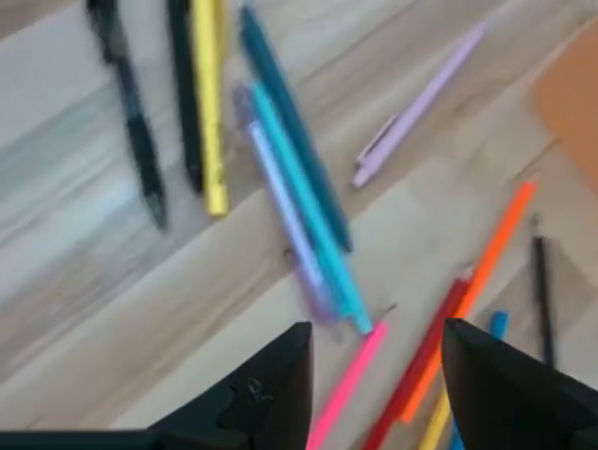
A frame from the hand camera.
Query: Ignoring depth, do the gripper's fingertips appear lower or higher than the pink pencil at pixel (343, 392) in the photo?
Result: Higher.
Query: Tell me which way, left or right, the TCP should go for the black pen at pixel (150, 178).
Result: Left.
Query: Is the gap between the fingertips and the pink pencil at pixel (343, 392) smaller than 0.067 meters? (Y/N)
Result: N.
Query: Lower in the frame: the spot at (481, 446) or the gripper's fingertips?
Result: The spot at (481, 446).
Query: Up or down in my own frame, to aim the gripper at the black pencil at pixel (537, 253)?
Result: Down.
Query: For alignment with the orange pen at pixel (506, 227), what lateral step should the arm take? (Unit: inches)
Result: 3.6 inches right.
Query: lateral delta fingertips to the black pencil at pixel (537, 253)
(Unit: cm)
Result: 11.2 centimeters right.
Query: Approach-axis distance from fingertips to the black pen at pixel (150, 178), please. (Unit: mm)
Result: Approximately 127 millimeters.
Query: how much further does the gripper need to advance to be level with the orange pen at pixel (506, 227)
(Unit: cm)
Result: Approximately 16.4 centimeters.
